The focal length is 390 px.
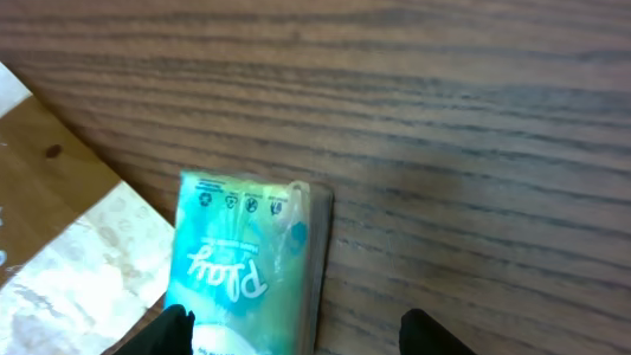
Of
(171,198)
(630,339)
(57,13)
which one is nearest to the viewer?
(630,339)

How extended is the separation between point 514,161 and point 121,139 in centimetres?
16.2

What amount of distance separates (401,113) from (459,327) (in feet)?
0.25

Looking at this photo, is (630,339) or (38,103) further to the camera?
(38,103)

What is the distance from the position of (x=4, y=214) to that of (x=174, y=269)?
80 mm

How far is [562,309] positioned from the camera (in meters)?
0.12

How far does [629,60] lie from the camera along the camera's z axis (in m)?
0.12

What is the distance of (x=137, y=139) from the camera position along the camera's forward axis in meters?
0.17

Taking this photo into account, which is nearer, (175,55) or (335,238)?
(335,238)

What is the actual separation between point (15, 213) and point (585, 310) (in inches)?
8.15

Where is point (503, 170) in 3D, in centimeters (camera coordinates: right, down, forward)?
(6.3, -0.2, 13.0)

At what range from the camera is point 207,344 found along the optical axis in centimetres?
12.0

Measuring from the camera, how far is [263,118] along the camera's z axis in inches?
6.12

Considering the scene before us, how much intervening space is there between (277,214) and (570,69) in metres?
0.11

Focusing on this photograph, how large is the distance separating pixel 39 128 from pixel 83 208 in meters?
0.05

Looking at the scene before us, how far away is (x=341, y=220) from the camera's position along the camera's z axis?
0.14m

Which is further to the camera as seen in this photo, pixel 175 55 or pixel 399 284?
pixel 175 55

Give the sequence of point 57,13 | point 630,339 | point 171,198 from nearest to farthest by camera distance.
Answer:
point 630,339 < point 171,198 < point 57,13

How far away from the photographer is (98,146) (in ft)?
0.58

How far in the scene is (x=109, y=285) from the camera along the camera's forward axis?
14.2cm

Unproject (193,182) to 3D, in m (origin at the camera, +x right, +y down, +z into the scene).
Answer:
(-0.041, 0.002, 0.129)

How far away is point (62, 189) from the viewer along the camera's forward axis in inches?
5.98

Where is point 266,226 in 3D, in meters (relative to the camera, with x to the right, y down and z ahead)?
(-0.015, 0.015, 0.120)
